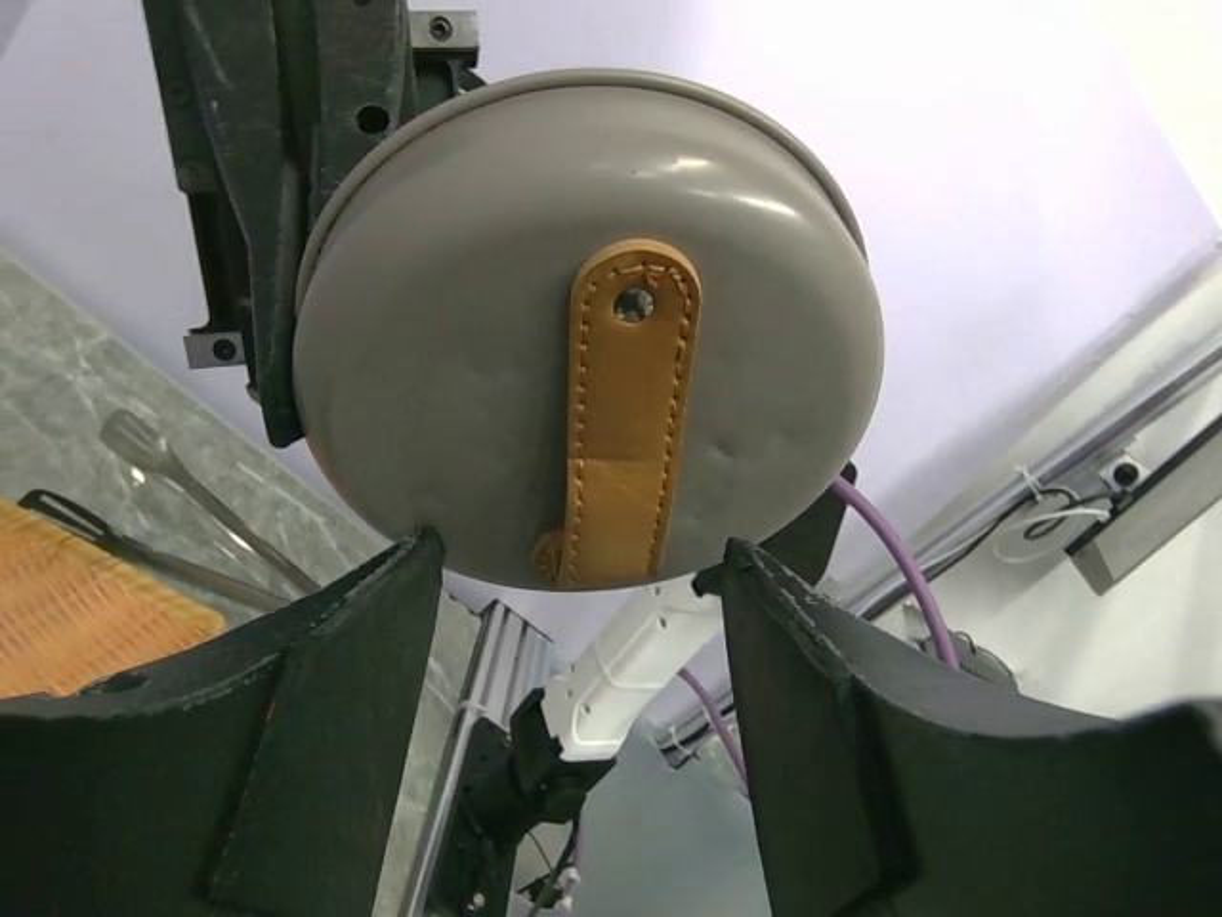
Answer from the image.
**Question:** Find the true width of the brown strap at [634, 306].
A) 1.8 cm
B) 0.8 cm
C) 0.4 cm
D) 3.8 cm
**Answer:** A

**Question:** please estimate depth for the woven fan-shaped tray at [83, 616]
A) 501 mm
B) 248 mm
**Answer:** A

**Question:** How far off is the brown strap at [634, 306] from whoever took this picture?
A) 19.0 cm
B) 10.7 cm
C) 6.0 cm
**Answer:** B

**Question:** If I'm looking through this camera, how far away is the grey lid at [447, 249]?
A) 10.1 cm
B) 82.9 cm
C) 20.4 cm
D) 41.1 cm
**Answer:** A

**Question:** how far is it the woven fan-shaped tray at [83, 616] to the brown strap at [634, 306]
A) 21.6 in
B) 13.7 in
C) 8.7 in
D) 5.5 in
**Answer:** A

